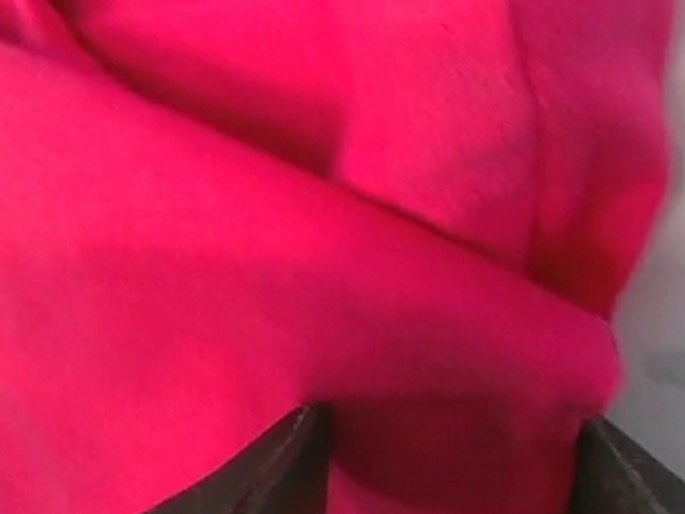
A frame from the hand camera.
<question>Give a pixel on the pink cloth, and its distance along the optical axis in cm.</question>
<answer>(170, 290), 14.9 cm</answer>
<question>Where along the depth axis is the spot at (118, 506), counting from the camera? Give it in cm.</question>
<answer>~17.5 cm</answer>
